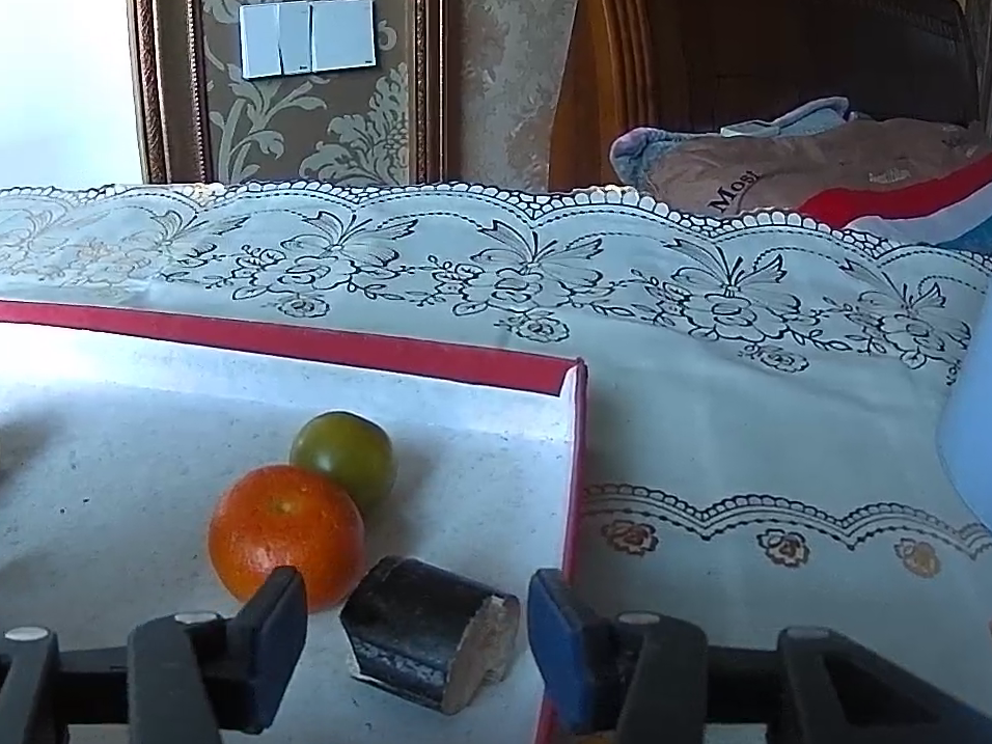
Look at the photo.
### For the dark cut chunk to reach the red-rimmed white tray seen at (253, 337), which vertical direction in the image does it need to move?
up

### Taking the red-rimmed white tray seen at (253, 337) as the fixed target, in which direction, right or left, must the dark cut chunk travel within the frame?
left

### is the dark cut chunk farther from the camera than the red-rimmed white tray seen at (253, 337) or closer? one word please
closer

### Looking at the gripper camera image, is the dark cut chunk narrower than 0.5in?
no

